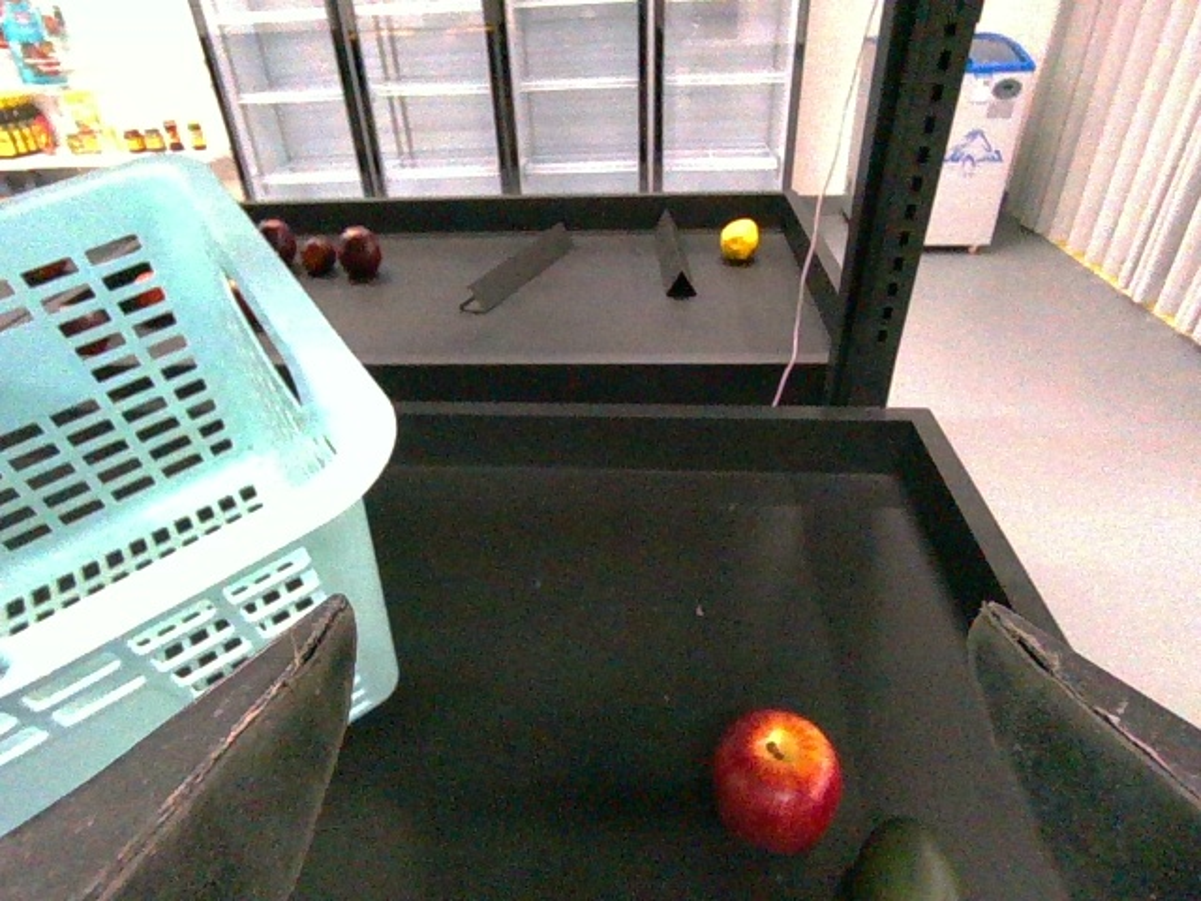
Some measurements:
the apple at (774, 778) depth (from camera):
44.3 cm
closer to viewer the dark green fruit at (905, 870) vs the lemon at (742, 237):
The dark green fruit
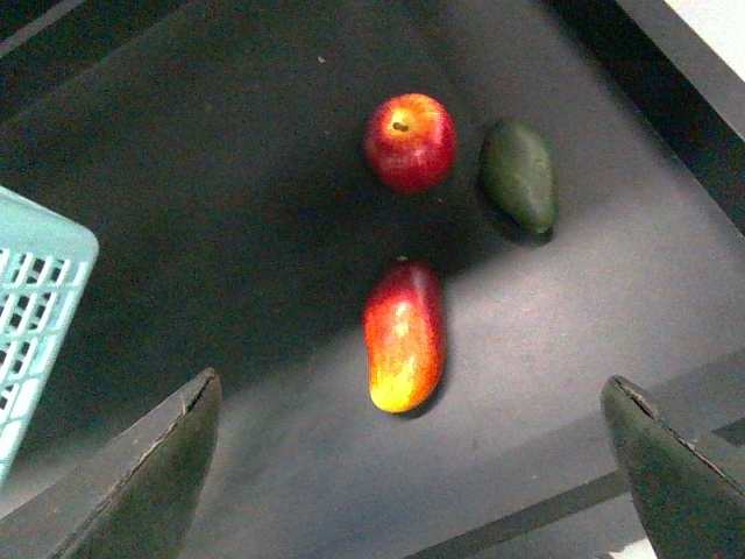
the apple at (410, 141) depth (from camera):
37.3 cm
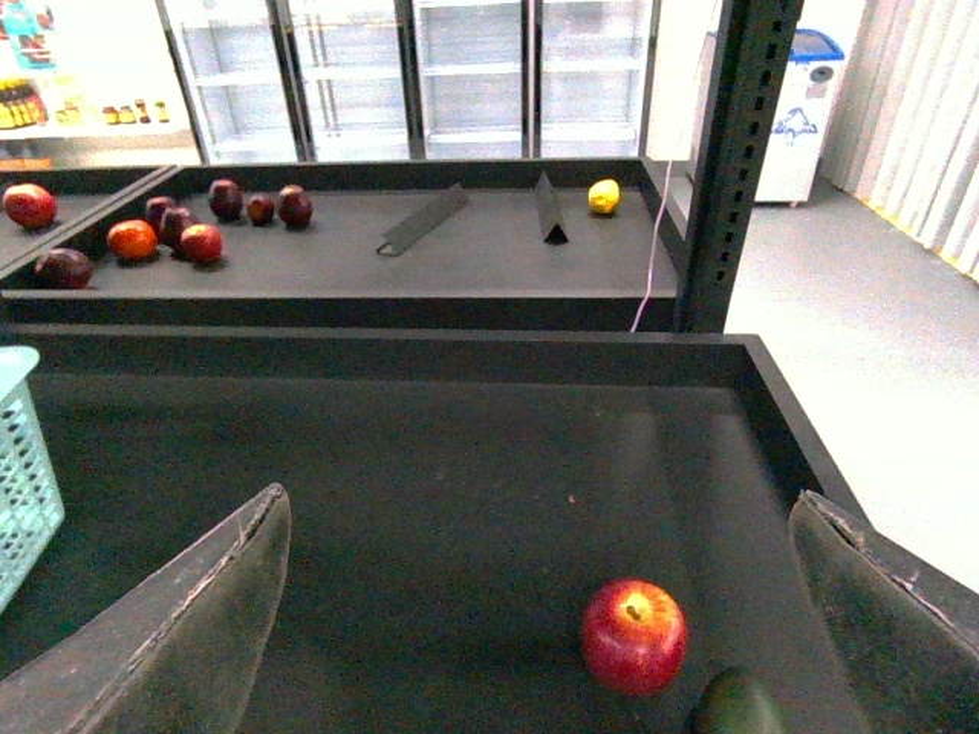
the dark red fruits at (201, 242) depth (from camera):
116.6 cm
